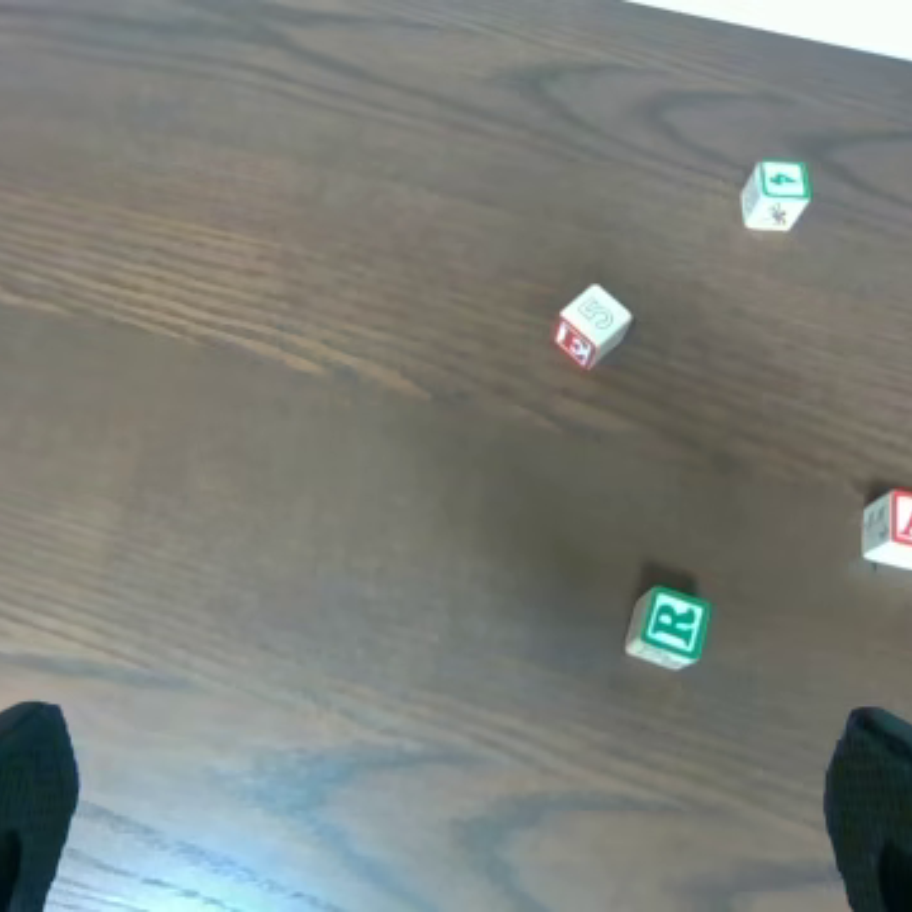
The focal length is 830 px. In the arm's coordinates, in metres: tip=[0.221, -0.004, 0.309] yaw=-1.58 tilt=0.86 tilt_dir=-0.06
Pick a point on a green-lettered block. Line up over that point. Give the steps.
Green-lettered block: at (672, 616)
Going straight down, the gripper lands at: (400, 788)
Error right in the picture ≈ 0.127 m
Error up in the picture ≈ 0.077 m
Picture right, in the arm's axes = (cos(yaw), sin(yaw)) = (cos(-1.58), sin(-1.58)) = (-0.009, -1.000)
Picture up, in the arm's axes = (-sin(yaw), cos(yaw)) = (1.000, -0.009)
Move = error right * picture right + error up * picture up = 0.127 * (-0.009, -1.000) + 0.077 * (1.000, -0.009) = (0.076, -0.128) m
New position = tip + move = (0.221, -0.004) + (0.076, -0.128) = (0.297, -0.132) m
Distance to move = sqrt(0.076^2 + (-0.128)^2) = 0.149 m
Already lined up (within 0.02 m)? 0.149 >= 0.02, so no
